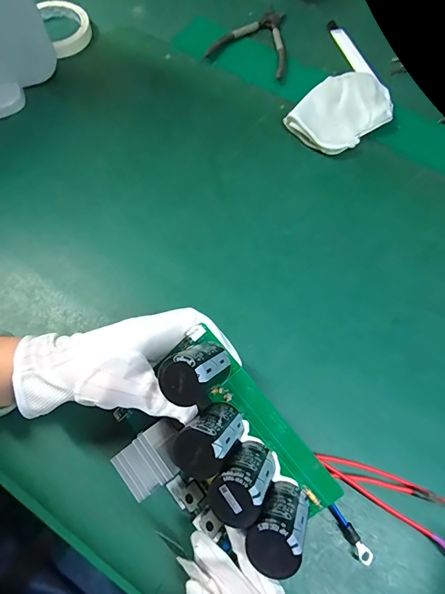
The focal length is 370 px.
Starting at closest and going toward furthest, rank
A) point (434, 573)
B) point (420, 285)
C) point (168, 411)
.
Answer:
point (168, 411)
point (434, 573)
point (420, 285)

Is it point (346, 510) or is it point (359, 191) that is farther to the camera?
point (359, 191)

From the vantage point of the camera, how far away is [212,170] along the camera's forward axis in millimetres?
441

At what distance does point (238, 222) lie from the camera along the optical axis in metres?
0.410

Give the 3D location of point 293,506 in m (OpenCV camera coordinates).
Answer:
(0.047, 0.139, 0.243)

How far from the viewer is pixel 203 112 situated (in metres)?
0.471

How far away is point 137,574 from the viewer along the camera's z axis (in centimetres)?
27.8

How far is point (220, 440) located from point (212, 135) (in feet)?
1.225

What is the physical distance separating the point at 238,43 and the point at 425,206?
337 mm

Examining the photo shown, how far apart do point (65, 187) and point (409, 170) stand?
0.403 metres

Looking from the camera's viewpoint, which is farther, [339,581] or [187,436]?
[339,581]

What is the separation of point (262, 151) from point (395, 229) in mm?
182

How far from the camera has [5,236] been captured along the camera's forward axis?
39.8 centimetres

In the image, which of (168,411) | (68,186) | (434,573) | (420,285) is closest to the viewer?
(168,411)

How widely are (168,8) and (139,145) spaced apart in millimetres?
252

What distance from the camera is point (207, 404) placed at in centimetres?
27.2

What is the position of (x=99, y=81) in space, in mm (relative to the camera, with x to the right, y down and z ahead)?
(-163, -284, 482)

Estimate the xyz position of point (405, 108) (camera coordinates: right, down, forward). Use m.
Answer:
(0.235, -0.241, 0.468)

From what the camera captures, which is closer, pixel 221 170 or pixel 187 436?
pixel 187 436

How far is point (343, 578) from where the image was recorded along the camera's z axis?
28.6 cm

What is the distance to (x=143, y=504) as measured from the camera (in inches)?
11.29

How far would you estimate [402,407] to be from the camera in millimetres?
339

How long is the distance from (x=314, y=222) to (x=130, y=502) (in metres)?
0.325
